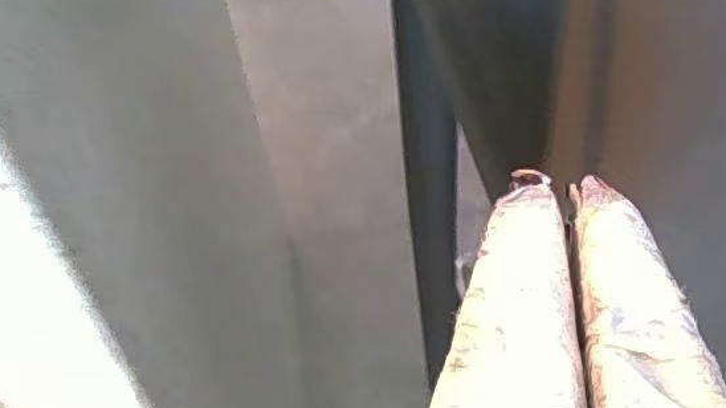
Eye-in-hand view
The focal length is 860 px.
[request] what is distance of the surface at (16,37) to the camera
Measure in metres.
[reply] 0.258 metres
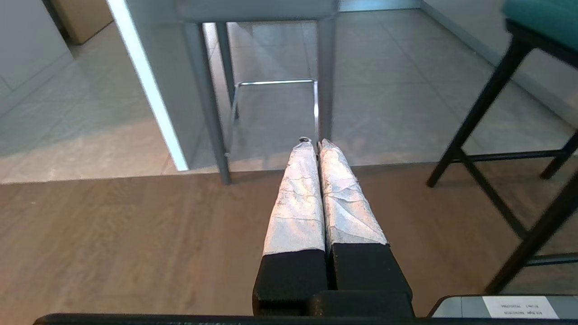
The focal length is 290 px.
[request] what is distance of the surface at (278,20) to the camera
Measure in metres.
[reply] 0.693 metres
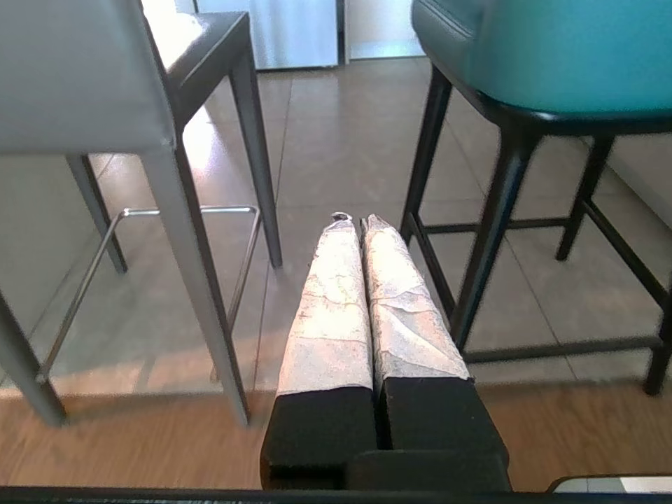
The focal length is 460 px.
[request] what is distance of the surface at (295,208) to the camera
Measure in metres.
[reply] 1.332 metres
